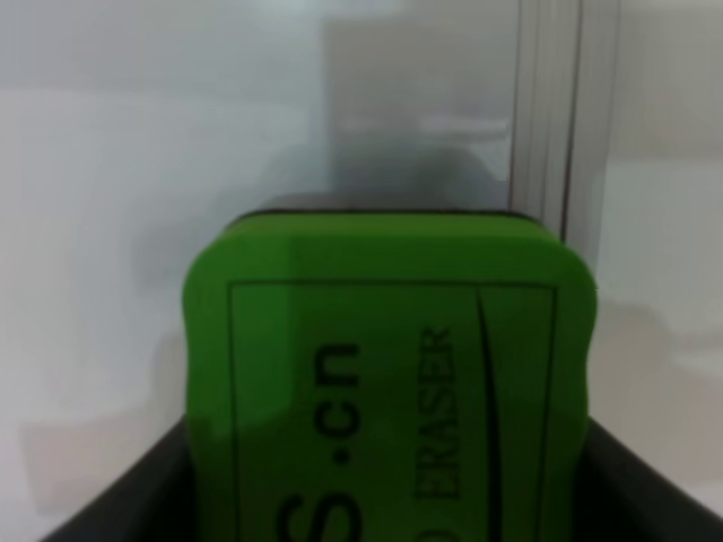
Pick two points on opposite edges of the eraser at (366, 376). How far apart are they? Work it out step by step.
Physical size: about 5.4 cm
Endpoints: (188, 376), (585, 376)
Size in pixels = 585 - 188 = 397 px
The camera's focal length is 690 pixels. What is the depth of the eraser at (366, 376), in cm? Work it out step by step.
Distance = focal length * physical size / size in pixels = 690 * 5.4 / 397 = 9.4 cm
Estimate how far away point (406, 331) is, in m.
0.093
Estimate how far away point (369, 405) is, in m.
0.094
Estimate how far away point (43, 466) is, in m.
0.164
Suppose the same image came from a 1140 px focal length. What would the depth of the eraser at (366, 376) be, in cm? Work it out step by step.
Distance = focal length * physical size / size in pixels = 1140 * 5.4 / 397 = 15.5 cm
